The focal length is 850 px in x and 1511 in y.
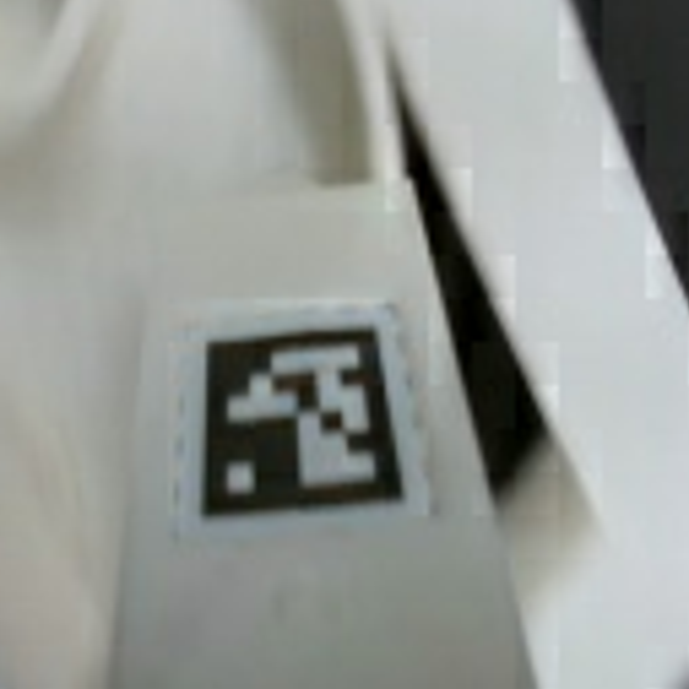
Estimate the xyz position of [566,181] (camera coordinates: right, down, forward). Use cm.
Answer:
(3.1, -1.3, 12.3)

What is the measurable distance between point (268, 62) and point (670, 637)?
7.9cm

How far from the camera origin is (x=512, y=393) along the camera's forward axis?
0.150m

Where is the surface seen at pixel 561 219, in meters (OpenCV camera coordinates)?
(0.030, -0.010, 0.124)

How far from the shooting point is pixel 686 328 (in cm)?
12.6

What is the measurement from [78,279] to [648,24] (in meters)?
0.098

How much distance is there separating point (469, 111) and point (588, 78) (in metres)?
0.016

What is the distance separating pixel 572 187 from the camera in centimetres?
12.3

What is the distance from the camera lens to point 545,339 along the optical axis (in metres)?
0.126

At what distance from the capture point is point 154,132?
14.2cm

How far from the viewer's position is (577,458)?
0.128 meters

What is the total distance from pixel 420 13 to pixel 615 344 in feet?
0.126

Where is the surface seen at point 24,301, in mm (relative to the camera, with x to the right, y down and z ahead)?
(-56, -4, 145)

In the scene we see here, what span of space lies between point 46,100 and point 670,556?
0.106m

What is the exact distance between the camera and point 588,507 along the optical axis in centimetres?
13.1

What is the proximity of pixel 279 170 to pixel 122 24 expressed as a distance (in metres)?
0.029

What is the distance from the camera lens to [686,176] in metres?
0.150

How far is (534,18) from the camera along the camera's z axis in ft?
0.394
